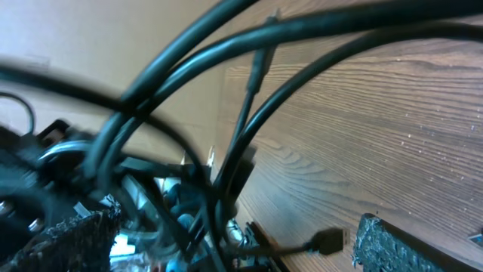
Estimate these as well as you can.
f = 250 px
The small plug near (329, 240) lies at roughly 0.351 meters from the camera.
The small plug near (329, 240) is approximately 0.031 meters in width.
